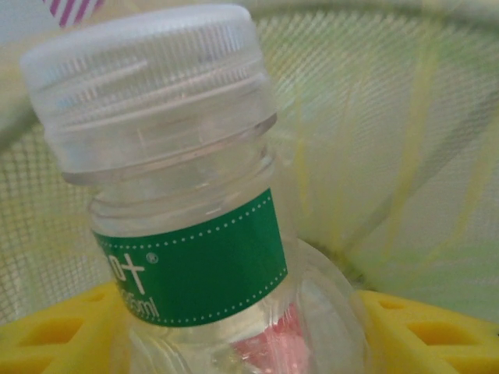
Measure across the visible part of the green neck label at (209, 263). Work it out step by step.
Real size: about 4.0 cm
Endpoints: (119, 286), (281, 245)
Size in pixels = sqrt((281 - 119)^2 + (286 - 245)^2) = 167 px
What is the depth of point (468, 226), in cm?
16.8
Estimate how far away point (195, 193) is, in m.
0.066
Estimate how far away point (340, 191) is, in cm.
21.8
